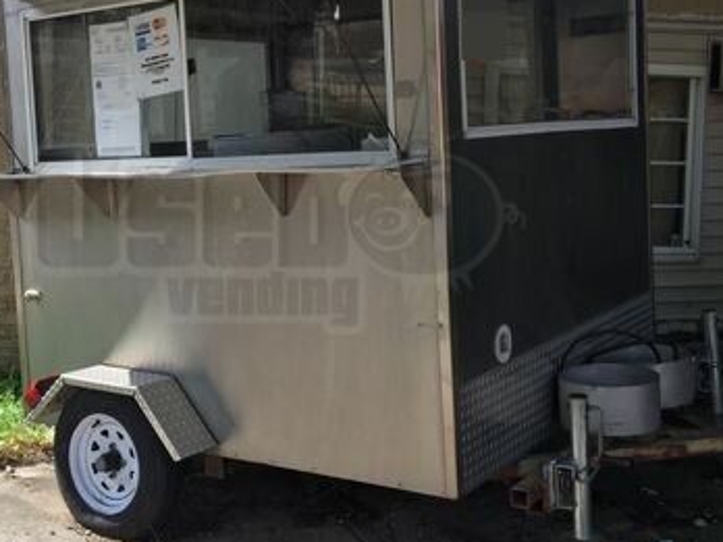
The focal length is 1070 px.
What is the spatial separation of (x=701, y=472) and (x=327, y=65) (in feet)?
9.08

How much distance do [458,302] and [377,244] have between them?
334 mm

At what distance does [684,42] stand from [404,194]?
166 inches

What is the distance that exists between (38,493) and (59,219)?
49.8 inches

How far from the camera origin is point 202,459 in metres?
4.28

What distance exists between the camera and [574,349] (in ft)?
13.9

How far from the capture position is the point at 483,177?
3600 millimetres

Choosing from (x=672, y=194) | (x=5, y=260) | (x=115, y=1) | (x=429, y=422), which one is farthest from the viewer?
(x=672, y=194)

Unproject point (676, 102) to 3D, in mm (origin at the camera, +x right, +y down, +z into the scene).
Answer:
(2086, -1124, 7281)

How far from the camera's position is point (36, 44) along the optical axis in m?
4.49

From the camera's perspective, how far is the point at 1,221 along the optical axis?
5902 millimetres

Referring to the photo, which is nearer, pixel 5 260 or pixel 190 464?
pixel 190 464

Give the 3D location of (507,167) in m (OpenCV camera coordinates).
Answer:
(0.51, -0.36, 3.76)

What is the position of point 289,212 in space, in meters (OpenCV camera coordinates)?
(-0.25, -0.21, 3.79)

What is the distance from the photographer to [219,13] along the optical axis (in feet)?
12.8

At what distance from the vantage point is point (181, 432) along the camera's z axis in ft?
13.1

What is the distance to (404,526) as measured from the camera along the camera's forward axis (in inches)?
177

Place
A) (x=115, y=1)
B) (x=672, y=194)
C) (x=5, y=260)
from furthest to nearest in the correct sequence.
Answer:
(x=672, y=194), (x=5, y=260), (x=115, y=1)

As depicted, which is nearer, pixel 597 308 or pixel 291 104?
pixel 291 104

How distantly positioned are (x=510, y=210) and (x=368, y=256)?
545mm

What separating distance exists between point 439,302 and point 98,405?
1.61 metres

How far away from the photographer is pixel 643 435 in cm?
390

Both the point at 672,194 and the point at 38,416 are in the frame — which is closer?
the point at 38,416
